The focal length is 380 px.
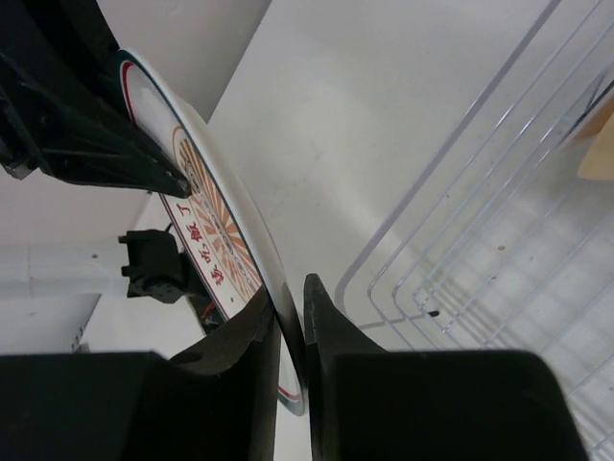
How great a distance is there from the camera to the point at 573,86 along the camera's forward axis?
0.306 m

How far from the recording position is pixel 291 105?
53.5cm

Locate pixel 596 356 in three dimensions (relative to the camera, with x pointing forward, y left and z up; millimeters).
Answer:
(270, -207, -89)

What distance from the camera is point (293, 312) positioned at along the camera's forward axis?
0.115m

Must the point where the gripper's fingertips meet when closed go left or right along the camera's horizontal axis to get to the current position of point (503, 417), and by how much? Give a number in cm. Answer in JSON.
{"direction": "right", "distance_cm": 2.1}

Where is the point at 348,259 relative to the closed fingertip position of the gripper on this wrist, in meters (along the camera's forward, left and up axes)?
(0.280, -0.050, -0.011)

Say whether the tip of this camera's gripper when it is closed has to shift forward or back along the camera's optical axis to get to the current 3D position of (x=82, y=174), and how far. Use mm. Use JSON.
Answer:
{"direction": "forward", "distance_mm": 75}

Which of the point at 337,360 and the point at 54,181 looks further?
the point at 54,181

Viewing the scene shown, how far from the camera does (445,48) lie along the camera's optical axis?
0.387m

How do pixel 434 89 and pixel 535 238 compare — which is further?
pixel 434 89

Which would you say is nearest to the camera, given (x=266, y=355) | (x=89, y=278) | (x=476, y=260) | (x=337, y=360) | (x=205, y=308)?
(x=337, y=360)

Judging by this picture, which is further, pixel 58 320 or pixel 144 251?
pixel 58 320

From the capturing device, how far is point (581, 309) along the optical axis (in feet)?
0.918

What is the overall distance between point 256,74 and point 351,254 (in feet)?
1.163

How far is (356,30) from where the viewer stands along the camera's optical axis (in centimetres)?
47.3

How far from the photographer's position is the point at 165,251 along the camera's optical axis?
496 millimetres

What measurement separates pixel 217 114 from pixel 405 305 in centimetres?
47.8

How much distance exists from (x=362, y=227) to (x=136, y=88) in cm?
28.3

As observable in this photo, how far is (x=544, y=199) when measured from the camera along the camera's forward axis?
12.09 inches

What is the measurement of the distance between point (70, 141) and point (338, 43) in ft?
1.262

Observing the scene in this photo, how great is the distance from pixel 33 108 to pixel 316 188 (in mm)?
325

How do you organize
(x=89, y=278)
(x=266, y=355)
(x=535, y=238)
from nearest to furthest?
(x=266, y=355) → (x=535, y=238) → (x=89, y=278)

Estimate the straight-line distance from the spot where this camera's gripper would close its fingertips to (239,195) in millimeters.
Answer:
48

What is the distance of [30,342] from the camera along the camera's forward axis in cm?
88.4

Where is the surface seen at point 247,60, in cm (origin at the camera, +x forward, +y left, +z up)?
(62.6, 10.1, 28.7)

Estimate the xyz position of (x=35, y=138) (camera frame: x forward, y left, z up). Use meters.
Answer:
(0.195, 0.143, 0.049)

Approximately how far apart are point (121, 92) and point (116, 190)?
2.016 feet
